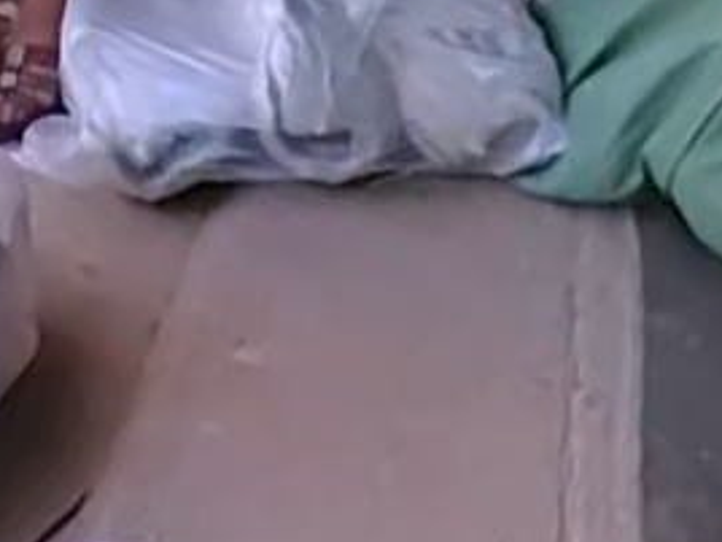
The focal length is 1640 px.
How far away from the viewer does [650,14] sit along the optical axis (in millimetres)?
1480

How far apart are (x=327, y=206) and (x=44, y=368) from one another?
0.318m

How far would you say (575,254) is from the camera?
1.546 m

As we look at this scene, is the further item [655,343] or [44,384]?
[44,384]

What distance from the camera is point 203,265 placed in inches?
61.66

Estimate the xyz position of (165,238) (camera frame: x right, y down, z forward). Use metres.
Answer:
(-0.198, -0.033, 1.658)

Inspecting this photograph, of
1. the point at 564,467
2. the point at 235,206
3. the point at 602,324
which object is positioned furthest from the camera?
the point at 235,206

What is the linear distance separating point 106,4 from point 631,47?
0.603m

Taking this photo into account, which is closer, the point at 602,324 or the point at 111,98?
the point at 602,324

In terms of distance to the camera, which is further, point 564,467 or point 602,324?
point 602,324

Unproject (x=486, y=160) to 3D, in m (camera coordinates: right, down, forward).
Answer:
(0.123, -0.109, 1.622)

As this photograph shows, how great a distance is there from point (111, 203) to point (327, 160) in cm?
22.9

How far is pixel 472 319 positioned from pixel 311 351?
148 mm

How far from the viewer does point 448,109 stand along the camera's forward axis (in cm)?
161.1

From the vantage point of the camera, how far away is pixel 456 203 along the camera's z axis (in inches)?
64.20

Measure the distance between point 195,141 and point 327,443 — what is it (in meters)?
0.437

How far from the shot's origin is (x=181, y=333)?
1.477 meters

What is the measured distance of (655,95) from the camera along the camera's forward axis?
4.748 ft

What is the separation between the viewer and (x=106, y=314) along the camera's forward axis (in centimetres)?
159.9

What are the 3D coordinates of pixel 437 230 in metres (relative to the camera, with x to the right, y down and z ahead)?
(0.074, -0.039, 1.596)

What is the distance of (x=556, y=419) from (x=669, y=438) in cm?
9.3

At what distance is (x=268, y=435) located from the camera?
1.347 m

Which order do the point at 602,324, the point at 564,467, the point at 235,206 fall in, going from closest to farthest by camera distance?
the point at 564,467 < the point at 602,324 < the point at 235,206
